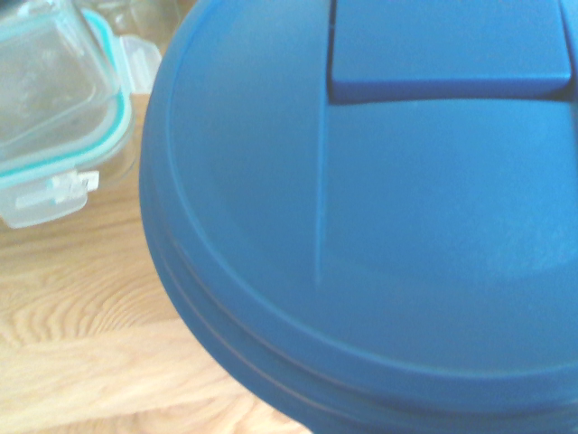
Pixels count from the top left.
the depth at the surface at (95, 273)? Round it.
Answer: Looks like 35 centimeters.
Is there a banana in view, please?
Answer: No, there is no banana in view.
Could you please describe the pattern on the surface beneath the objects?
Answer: The surface has a light brown wood-grain pattern.
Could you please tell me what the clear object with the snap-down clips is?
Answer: It is a clear food storage container with a clip-on lid.
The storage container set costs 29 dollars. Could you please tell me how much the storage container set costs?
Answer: The storage container set costs 29 dollars.
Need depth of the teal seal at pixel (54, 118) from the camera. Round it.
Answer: I'd say 32 centimeters.
